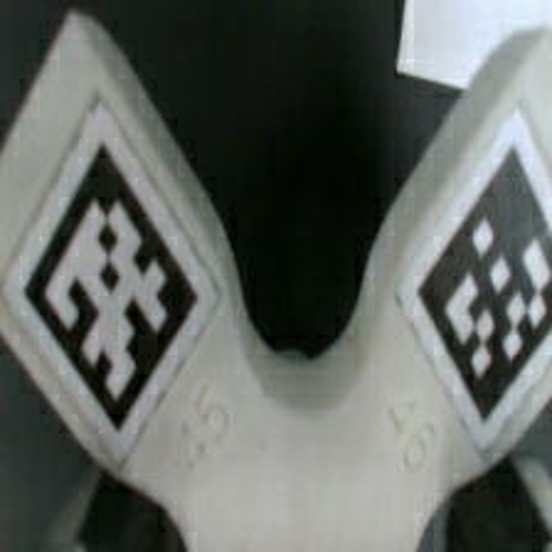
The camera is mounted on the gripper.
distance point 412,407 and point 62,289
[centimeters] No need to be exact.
About 6 centimeters.

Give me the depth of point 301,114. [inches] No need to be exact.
About 4 inches.

